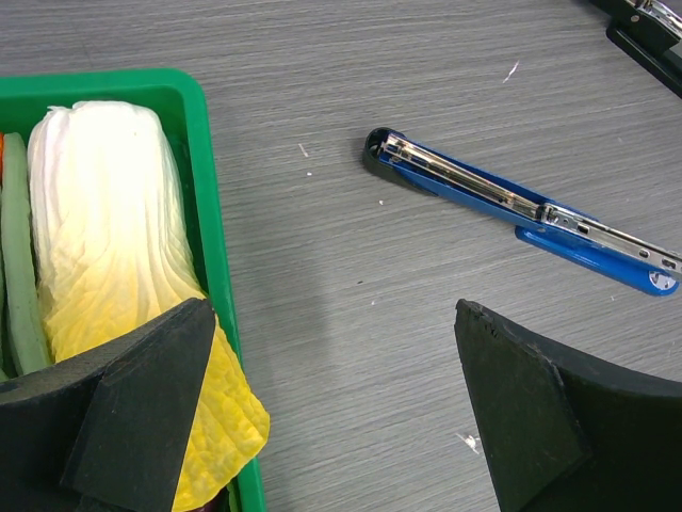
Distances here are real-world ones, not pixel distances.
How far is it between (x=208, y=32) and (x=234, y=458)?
27.4 cm

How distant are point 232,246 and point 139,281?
0.09 m

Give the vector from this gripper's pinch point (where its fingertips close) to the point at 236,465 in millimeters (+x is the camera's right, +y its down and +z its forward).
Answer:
(-40, 66, 19)

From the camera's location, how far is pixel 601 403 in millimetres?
68

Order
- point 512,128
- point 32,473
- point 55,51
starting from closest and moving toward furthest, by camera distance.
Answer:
point 32,473 → point 55,51 → point 512,128

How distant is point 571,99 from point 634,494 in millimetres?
363

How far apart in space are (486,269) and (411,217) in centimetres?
7.1

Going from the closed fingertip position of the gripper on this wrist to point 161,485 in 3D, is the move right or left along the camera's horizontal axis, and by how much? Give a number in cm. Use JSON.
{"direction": "left", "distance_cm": 4.3}

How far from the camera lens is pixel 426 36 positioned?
1.073 ft

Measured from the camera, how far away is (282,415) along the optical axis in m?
0.28

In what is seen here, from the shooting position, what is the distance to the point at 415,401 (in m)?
0.30

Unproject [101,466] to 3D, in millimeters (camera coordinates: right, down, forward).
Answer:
(-46, 40, 79)

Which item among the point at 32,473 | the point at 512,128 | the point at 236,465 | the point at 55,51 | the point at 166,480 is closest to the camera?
the point at 32,473

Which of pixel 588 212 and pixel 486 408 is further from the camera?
pixel 588 212

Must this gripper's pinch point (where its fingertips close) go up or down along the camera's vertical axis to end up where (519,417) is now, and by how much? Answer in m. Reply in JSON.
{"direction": "down", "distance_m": 0.019}

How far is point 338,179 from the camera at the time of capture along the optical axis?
301 mm

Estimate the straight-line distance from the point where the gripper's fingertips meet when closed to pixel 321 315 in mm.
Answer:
143

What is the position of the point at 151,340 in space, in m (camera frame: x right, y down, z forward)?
(-0.046, 0.020, 0.102)

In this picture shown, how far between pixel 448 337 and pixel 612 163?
210 mm

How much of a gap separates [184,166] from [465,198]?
191 mm

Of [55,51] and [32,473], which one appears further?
[55,51]

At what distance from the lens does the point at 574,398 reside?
0.248 feet

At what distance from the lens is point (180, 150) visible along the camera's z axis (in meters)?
0.26

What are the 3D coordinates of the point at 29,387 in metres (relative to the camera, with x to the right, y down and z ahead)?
(-0.054, 0.022, 0.072)

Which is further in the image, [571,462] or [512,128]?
[512,128]

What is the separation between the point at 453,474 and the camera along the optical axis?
11.78 inches

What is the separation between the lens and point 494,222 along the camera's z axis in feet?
1.06
